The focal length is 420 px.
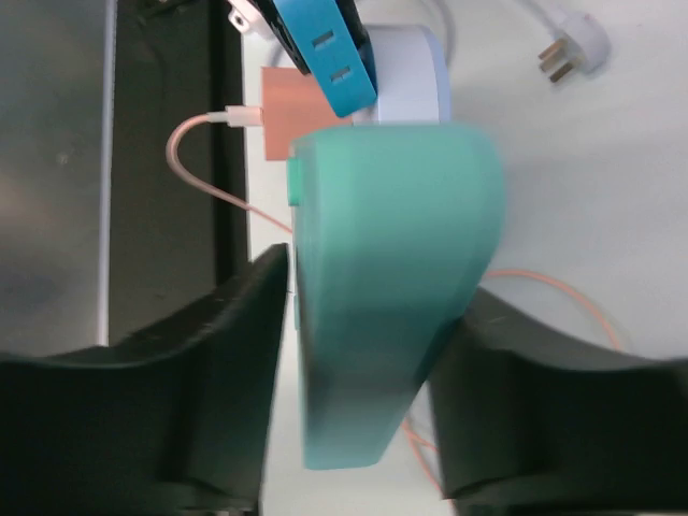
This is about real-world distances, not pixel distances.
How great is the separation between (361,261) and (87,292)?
0.422m

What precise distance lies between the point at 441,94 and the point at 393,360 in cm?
11.3

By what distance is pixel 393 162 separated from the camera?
0.085 metres

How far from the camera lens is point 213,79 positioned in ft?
1.405

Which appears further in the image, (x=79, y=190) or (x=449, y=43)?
(x=79, y=190)

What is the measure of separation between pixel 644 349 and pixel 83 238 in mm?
484

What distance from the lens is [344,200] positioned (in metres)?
0.083

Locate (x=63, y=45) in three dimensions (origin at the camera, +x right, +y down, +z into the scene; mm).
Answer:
(-372, -206, 534)

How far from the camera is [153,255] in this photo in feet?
1.272

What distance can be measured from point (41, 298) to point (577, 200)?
1.626 ft

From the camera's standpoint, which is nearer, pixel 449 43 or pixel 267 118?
pixel 267 118

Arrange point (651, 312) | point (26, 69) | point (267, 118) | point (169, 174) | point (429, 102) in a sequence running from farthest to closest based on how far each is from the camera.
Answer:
1. point (26, 69)
2. point (169, 174)
3. point (651, 312)
4. point (267, 118)
5. point (429, 102)

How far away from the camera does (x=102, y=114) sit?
47.4 cm

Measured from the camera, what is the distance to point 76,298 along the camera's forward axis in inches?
16.07

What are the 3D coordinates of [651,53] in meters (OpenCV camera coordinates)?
(0.193, -0.110, 0.312)

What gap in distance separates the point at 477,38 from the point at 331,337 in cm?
31.9

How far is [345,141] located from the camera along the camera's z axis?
86 mm

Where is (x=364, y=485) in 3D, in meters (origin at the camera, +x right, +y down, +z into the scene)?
(-0.002, 0.176, 0.279)

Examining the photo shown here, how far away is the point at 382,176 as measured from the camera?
0.274ft

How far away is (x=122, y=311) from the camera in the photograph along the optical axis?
0.380 m

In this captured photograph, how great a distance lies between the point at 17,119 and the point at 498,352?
64.8 cm

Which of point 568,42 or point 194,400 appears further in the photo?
point 568,42

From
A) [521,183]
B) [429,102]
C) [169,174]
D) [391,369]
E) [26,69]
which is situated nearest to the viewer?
[391,369]
